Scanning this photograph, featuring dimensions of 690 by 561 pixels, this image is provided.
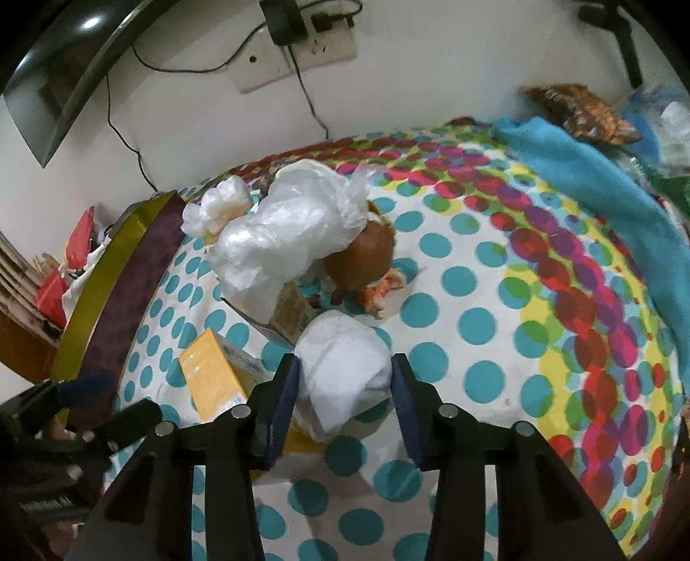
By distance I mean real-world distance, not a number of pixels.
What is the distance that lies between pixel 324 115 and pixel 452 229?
25.3 cm

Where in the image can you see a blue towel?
(581,172)

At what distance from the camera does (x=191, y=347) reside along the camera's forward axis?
136 mm

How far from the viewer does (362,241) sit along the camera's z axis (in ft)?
0.413

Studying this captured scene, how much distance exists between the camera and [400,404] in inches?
3.74

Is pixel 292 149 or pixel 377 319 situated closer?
pixel 377 319

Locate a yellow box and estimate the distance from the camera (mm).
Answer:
[211, 375], 121 mm

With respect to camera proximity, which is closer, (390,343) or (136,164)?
(390,343)

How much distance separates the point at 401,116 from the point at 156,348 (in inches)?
15.28

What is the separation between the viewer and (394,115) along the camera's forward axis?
28.0 cm

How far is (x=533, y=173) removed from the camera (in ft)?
0.613

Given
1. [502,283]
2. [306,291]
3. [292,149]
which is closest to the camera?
[502,283]

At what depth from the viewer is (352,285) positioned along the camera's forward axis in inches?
5.60

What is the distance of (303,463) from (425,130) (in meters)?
0.355

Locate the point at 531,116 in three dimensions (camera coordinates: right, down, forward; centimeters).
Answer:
(23.7, -23.4, 21.2)

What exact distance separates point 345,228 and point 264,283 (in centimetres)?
4.2

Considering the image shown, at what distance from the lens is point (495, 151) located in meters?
0.216

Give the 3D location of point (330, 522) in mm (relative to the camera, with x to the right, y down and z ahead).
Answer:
(-6, 116, 106)

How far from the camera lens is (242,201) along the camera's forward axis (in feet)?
0.690
